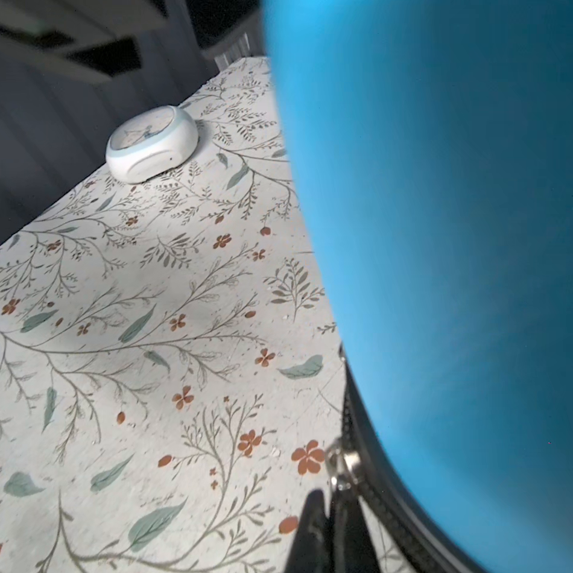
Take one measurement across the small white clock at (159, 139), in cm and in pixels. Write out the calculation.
Real span ≈ 10.2 cm
Edge pixels: (107, 163), (195, 123)
Apparent span = √((195 − 107)² + (163 − 123)²) = 97 px
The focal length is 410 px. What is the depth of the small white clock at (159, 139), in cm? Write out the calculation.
Depth = focal length × real span ÷ apparent span = 410 × 10.2 ÷ 97 = 43.1 cm
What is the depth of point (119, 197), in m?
0.45
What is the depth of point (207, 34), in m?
0.09
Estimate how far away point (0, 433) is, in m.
0.27
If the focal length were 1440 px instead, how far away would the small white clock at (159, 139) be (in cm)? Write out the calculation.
Depth = focal length × real span ÷ apparent span = 1440 × 10.2 ÷ 97 = 151.4 cm
